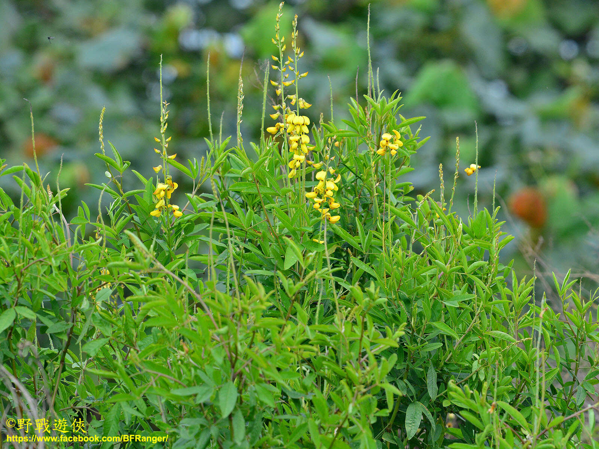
Any idea how far the flower cluster seen at (284, 109) is from the green leaf seen at (413, 419)? Roughly is fine.
Answer: 0.5 meters.
Next: overall length of the flower cluster seen at (284, 109). Roughly is fine.
Answer: 0.3 meters.
Does the green leaf seen at (413, 419) stretch wider than 0.012 meters?
Answer: Yes.
